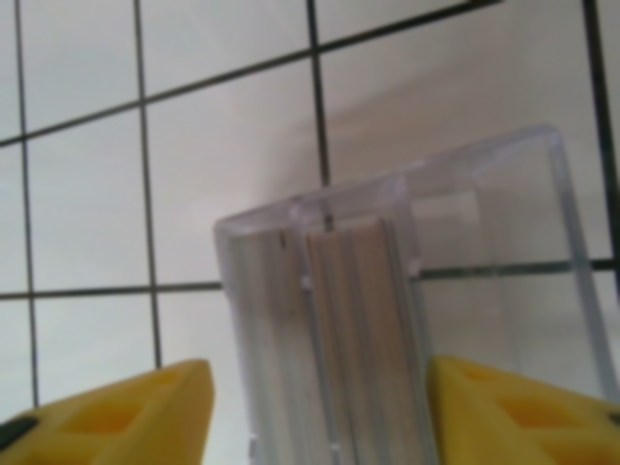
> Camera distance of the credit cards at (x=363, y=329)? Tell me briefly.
Close to 3.6 inches.
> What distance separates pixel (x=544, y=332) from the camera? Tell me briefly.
5.2 inches from the camera.
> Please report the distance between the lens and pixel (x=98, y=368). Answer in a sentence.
It's about 8.4 inches away.
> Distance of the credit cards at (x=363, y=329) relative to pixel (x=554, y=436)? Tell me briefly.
Roughly 1.7 inches in a straight line.
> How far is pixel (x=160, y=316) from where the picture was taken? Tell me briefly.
About 7.8 inches.
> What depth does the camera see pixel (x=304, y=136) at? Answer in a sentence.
Pixel (x=304, y=136) sits about 6.6 inches away.
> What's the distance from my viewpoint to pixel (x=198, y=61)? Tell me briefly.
Estimated at 7.5 inches.
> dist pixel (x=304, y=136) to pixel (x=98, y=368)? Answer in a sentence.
They're about 6.8 inches apart.
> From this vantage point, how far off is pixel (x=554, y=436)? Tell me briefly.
Close to 2.3 inches.
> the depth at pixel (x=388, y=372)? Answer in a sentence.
I'd say 3.5 inches.
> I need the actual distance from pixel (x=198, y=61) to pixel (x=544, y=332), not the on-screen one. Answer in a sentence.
I get 7.6 inches.
